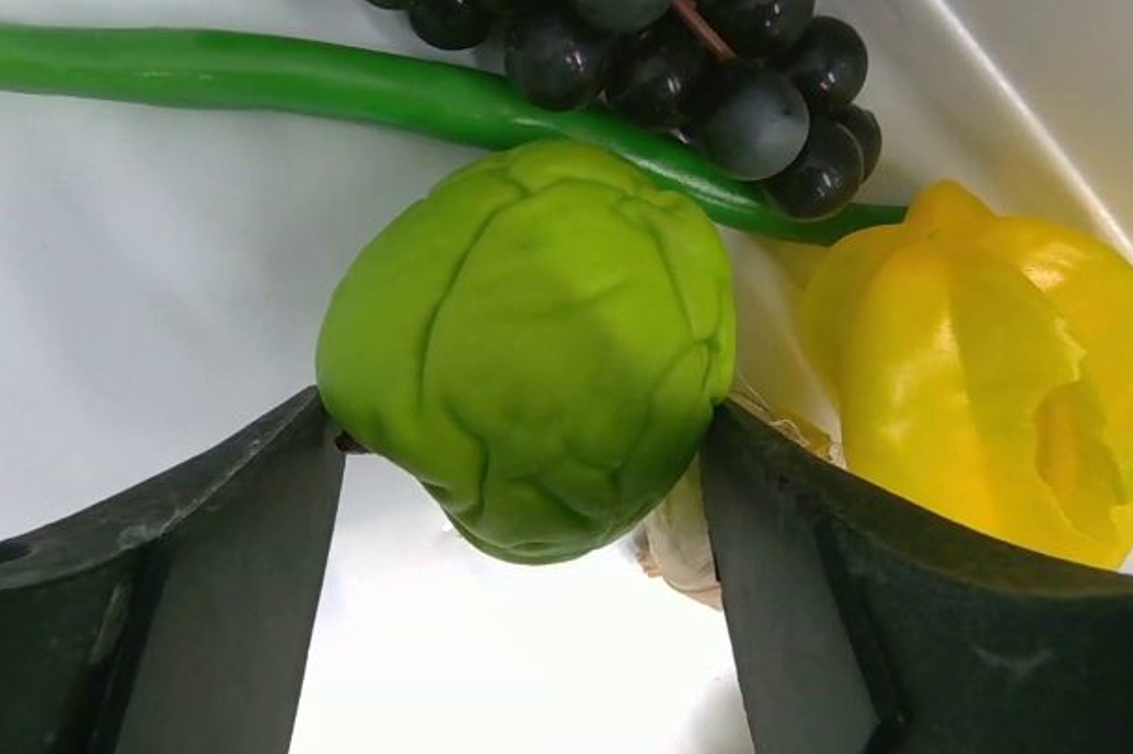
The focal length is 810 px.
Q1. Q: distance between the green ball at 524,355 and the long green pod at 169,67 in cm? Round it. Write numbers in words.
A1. nine centimetres

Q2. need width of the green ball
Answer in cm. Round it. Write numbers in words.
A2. six centimetres

